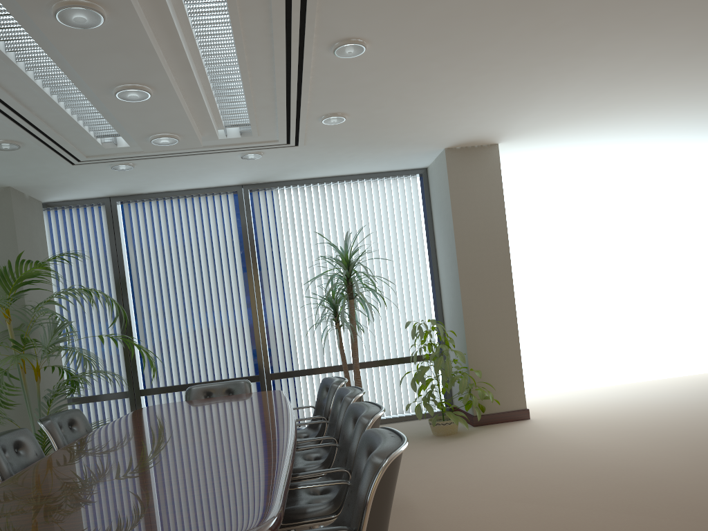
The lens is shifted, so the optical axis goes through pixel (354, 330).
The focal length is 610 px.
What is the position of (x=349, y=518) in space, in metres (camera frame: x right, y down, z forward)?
(-0.02, 0.83, 2.69)

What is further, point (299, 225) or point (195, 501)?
point (299, 225)

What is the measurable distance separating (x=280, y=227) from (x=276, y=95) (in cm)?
296

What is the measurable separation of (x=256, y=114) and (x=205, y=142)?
784mm

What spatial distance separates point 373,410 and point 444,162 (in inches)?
165

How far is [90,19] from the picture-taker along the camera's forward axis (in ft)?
8.97

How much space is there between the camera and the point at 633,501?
3846mm

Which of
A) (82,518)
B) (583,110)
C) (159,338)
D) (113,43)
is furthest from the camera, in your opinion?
(159,338)

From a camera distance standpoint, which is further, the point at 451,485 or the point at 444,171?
the point at 444,171

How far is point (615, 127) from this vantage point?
654 centimetres

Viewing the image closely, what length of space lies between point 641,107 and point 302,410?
4.86m

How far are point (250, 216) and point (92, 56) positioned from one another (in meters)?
4.06

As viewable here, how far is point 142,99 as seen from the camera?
372cm

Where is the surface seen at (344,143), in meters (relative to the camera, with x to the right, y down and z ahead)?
(-0.09, -1.83, 5.96)

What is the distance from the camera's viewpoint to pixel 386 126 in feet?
18.3

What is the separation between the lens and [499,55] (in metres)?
4.23

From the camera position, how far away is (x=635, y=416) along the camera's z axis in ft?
20.5

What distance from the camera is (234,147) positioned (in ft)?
18.5

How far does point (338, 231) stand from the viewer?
746 centimetres

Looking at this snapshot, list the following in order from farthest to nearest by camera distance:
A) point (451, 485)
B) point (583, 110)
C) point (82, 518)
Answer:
point (583, 110) → point (451, 485) → point (82, 518)

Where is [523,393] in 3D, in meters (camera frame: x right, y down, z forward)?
(1.86, 0.70, 6.72)

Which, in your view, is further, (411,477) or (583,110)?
(583,110)

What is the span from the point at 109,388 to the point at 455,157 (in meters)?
4.77
